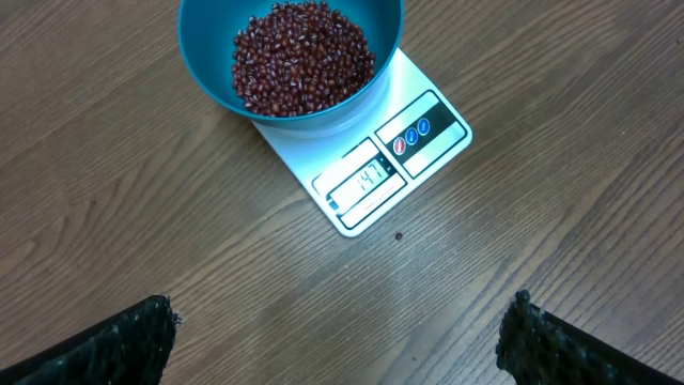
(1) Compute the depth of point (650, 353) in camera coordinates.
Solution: approx. 28.3 cm
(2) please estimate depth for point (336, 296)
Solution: approx. 30.6 cm
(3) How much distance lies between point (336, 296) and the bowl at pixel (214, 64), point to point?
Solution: approx. 22.3 cm
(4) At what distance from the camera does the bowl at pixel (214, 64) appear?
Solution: approx. 28.6 cm
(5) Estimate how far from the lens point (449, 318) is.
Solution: approx. 29.7 cm
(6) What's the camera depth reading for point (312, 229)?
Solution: approx. 32.0 cm
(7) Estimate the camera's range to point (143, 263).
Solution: approx. 32.3 cm
